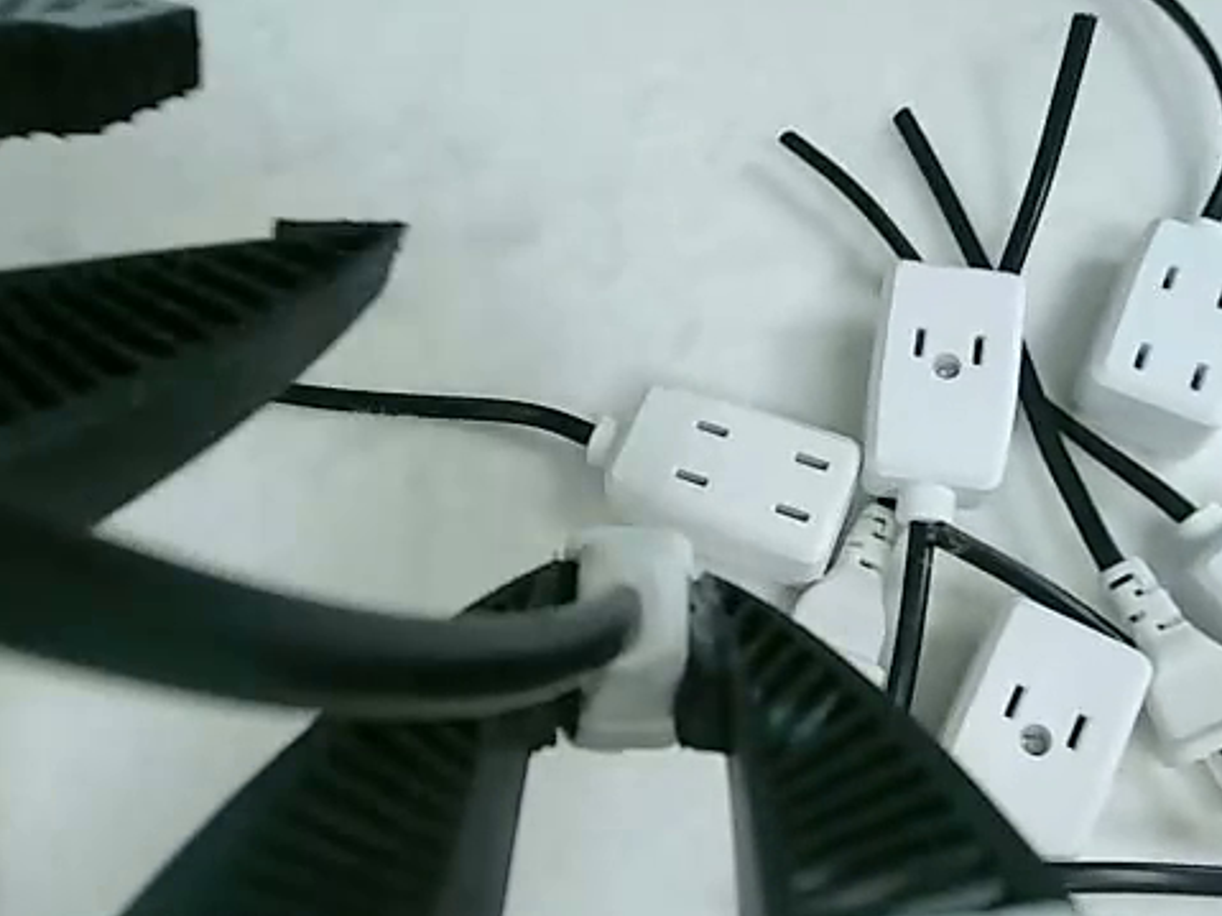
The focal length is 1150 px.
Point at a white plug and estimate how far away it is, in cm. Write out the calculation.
Location: (1169, 340)
Edge pixels: (1134, 442), (1220, 226)
Apparent size = √((1220 − 1134)² + (442 − 226)²) = 232 px
Physical size ≈ 5.3 cm
Distance = focal length × physical size ÷ apparent size = 1150 × 5.3 ÷ 232 = 26.3 cm
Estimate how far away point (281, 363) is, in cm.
11.5
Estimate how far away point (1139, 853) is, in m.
0.219
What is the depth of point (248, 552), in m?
0.257
